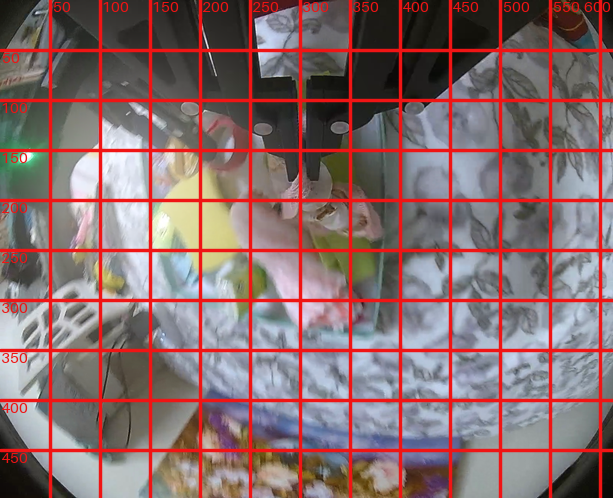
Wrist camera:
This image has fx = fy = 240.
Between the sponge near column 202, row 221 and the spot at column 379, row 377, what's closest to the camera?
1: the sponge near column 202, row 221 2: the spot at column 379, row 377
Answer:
1
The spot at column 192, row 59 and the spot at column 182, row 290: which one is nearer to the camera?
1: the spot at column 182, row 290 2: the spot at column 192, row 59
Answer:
2
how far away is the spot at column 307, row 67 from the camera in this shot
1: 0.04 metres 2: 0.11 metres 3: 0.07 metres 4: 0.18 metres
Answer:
4
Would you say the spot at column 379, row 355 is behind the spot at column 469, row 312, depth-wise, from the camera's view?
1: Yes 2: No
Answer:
1
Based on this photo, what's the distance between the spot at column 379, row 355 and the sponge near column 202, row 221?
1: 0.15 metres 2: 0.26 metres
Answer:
2
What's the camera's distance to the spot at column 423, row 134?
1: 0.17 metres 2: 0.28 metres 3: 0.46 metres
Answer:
1
